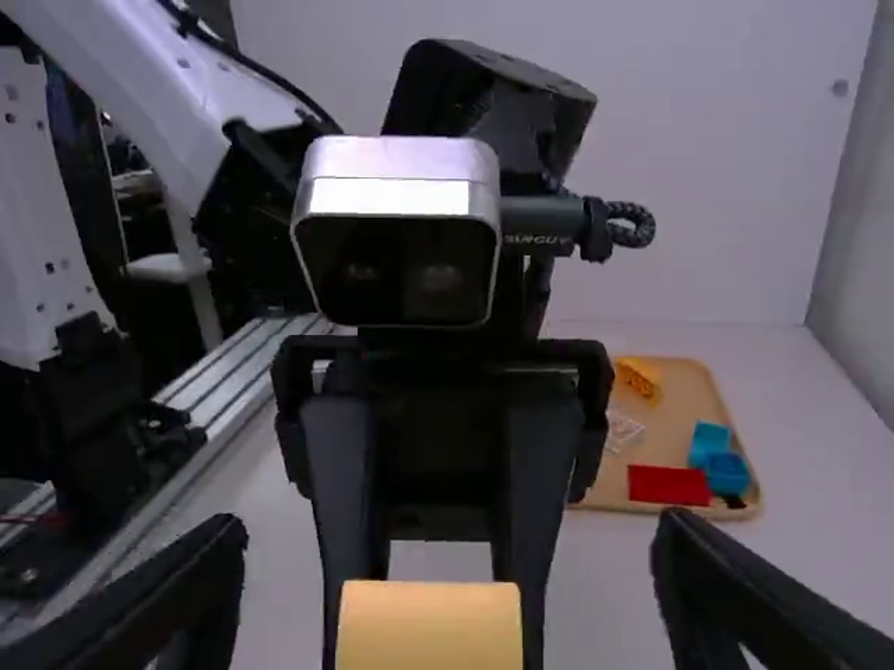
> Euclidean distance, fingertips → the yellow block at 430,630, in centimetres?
1.5 cm
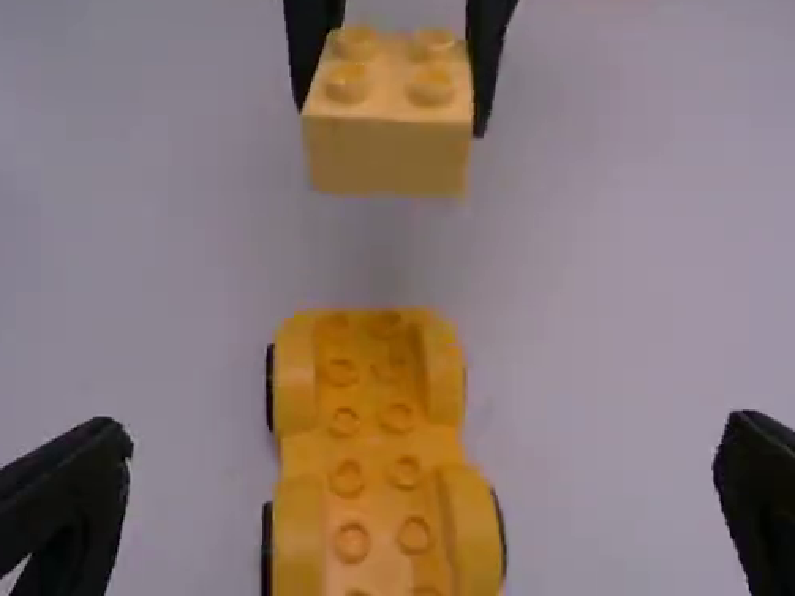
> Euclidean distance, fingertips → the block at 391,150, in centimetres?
5.4 cm
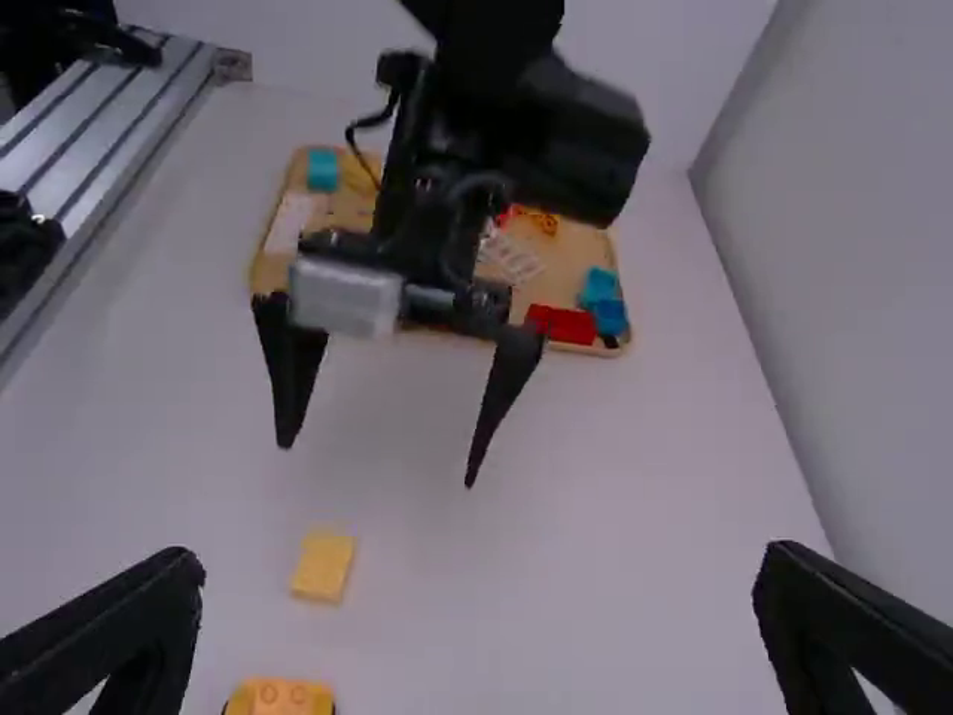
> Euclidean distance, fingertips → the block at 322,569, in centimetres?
32.2 cm
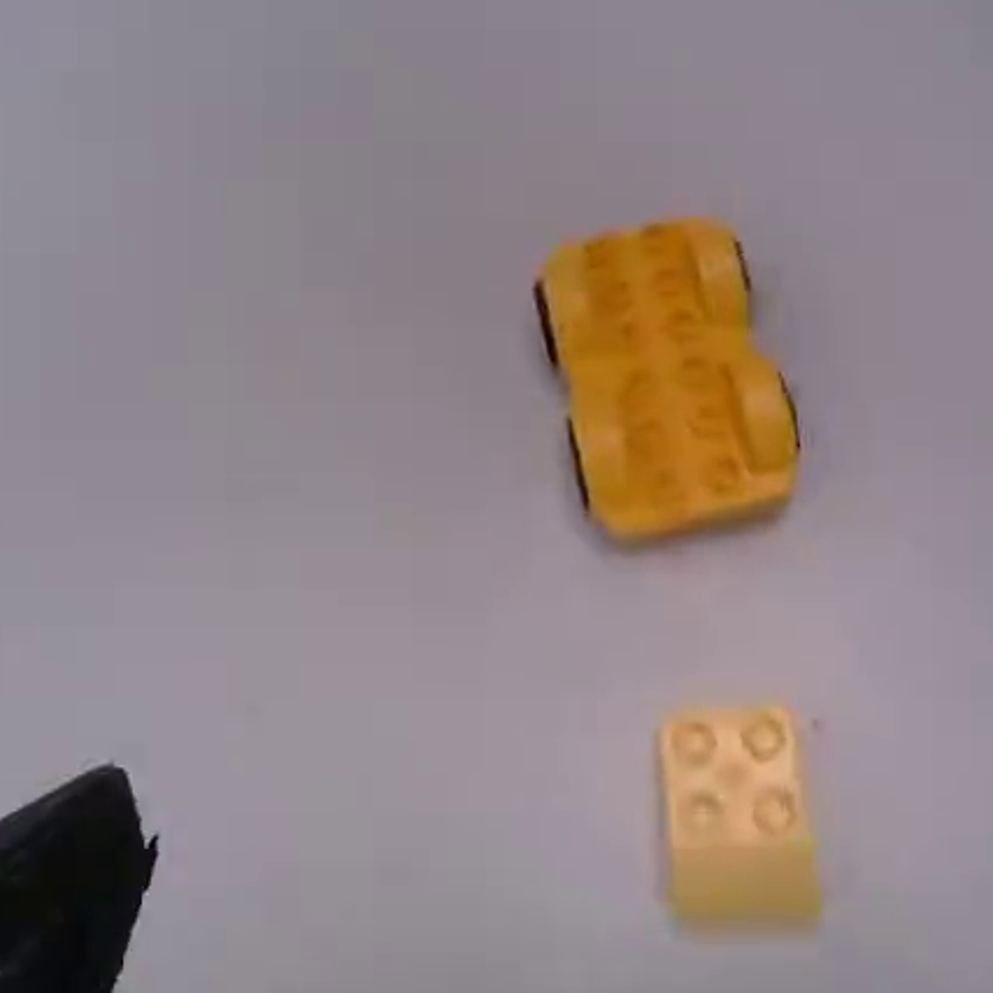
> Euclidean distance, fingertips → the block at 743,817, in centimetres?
12.6 cm
